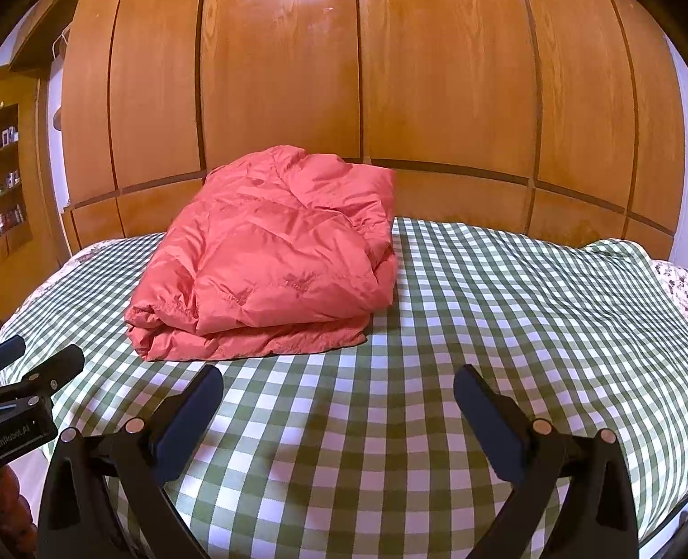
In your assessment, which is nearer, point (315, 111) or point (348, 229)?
point (348, 229)

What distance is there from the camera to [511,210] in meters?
0.565

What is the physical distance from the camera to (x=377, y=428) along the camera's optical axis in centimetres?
17.2

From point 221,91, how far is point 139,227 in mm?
484

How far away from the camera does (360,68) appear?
46.3 centimetres

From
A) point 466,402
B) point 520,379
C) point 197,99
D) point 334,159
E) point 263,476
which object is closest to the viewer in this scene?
point 466,402

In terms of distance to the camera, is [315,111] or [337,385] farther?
[315,111]

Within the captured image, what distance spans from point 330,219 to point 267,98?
1.596 ft

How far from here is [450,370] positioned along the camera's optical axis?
0.699 ft

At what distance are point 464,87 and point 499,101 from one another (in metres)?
0.083

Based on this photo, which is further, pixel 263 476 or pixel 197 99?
pixel 197 99

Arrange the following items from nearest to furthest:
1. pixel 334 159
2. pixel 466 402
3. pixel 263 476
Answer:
pixel 466 402
pixel 263 476
pixel 334 159

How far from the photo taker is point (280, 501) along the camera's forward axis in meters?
0.123

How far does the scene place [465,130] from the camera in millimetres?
497

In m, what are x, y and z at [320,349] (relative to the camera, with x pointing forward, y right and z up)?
(0.234, -0.020, -0.061)

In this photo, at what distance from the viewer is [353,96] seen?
19.73 inches

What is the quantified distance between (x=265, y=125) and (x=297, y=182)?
0.394 meters

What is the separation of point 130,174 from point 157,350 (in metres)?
0.745

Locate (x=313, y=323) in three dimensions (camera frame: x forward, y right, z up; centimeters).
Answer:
(22.7, -2.5, -3.6)

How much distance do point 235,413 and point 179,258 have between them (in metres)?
0.151

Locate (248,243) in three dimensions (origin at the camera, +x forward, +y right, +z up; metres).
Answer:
(0.219, -0.079, 0.031)

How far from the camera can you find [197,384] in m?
0.082

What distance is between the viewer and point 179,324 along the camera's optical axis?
201 millimetres
